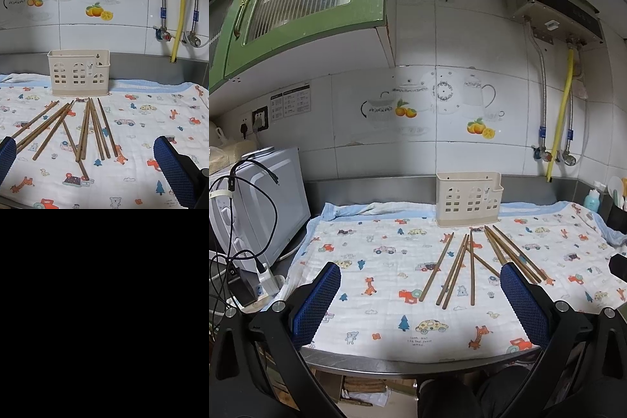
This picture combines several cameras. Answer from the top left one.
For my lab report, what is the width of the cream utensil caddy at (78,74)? About 0.189 m.
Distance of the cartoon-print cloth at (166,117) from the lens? That's 0.452 m.
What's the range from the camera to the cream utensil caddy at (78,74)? Close to 0.530 m.
